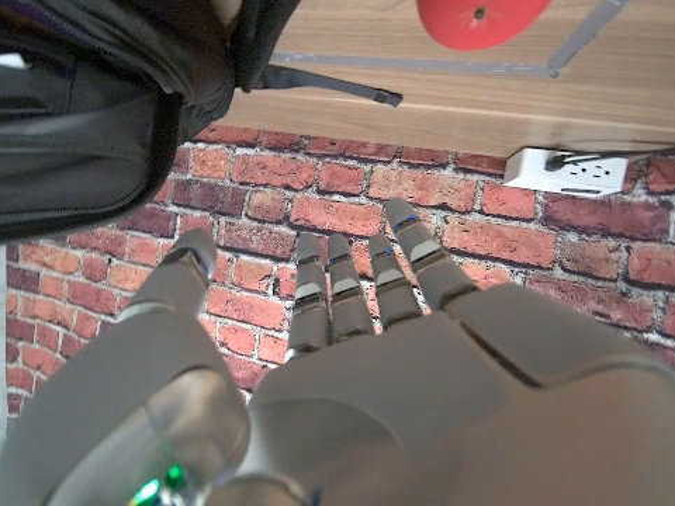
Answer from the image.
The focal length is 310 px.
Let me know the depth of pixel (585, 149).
50.1 cm

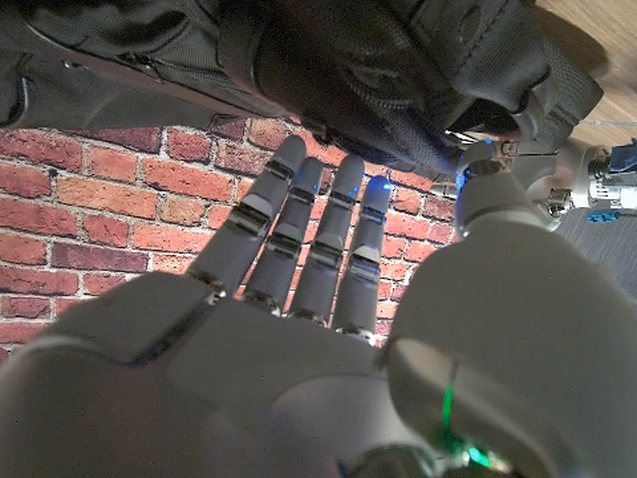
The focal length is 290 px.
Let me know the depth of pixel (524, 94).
14.8 cm

